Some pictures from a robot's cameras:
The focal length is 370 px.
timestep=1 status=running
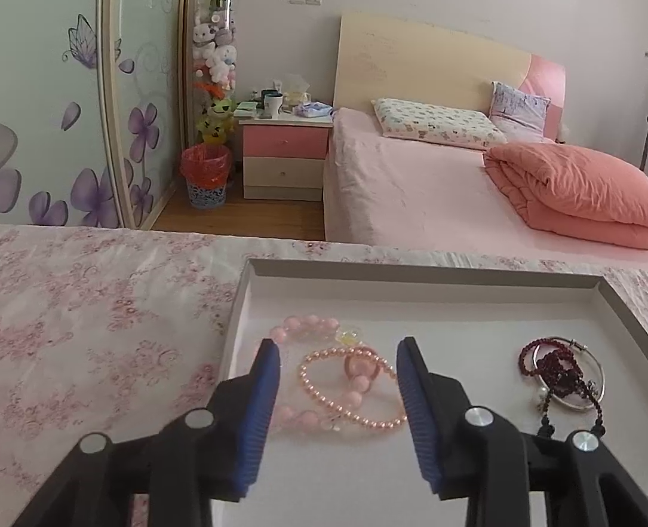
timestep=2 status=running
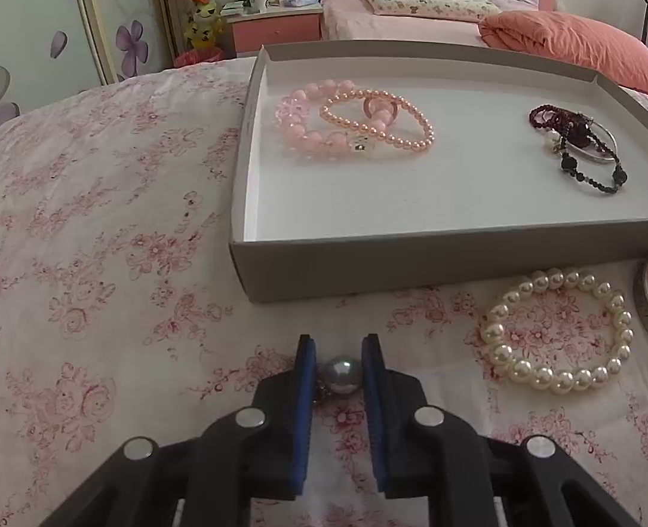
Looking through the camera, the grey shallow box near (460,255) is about 12.8 centimetres away.
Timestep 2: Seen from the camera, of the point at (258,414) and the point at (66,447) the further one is the point at (66,447).
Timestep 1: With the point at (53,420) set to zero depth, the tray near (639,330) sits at 6.0 centimetres.
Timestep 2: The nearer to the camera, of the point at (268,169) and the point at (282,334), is the point at (282,334).
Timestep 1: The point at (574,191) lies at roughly 95.5 centimetres from the camera.
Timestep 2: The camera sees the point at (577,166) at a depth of 18.7 centimetres.
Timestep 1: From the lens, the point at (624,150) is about 213.5 centimetres away.
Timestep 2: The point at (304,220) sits 17.0 centimetres from the camera.
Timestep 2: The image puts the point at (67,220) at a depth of 18.2 centimetres.
